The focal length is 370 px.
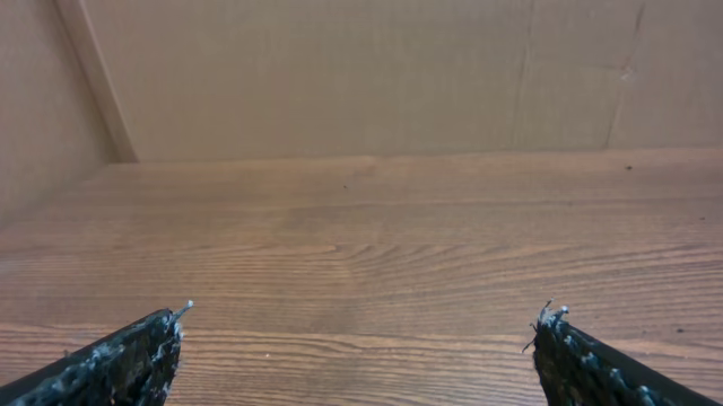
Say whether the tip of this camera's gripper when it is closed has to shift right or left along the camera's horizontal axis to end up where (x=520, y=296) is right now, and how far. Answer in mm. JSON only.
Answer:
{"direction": "right", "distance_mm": 141}

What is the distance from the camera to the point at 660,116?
55.4 cm

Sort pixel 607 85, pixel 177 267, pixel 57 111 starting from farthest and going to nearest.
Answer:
1. pixel 57 111
2. pixel 607 85
3. pixel 177 267

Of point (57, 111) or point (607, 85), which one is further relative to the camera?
point (57, 111)

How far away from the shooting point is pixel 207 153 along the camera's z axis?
663 mm

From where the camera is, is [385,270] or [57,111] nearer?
[385,270]

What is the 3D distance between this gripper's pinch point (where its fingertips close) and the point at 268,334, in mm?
241

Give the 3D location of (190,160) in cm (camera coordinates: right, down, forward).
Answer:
(-31.8, -8.0, 67.3)

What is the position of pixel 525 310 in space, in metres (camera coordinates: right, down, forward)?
(0.138, 0.091, 0.310)

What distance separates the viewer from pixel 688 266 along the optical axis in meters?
0.340

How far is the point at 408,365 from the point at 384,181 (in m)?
0.309

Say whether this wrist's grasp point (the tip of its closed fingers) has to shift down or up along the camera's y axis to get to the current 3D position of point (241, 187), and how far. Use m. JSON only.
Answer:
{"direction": "up", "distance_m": 0.058}

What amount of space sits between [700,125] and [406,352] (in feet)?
1.970

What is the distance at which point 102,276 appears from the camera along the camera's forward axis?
395 millimetres

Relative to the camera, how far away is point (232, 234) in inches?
17.63

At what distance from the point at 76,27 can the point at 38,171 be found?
0.236 metres

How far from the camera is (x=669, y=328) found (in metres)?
0.284

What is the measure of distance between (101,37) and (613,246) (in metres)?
0.771

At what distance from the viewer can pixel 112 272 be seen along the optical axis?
1.316ft

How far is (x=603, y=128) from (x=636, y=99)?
56mm

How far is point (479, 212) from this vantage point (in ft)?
1.472

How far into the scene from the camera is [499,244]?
0.392 metres

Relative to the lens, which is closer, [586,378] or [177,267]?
[586,378]

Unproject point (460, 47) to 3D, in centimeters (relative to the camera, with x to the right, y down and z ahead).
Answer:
(14.3, -22.9, 53.6)

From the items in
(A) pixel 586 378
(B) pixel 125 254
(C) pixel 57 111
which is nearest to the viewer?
(A) pixel 586 378

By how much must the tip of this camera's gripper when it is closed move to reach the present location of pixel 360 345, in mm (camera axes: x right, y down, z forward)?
(-1, 80, 198)

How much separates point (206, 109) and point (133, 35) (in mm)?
150
